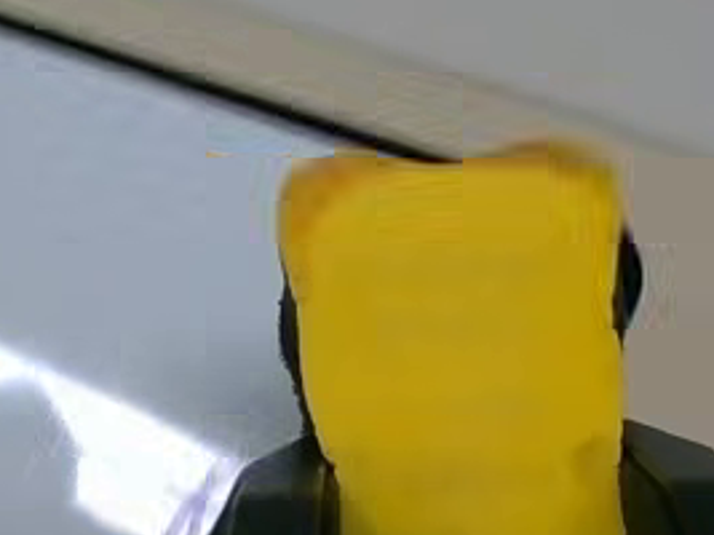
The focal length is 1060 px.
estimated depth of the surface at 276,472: 8.7 cm
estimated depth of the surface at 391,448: 8.7 cm
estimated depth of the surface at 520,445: 8.7 cm
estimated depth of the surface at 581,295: 9.5 cm
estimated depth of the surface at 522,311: 9.4 cm
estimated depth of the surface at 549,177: 10.0 cm
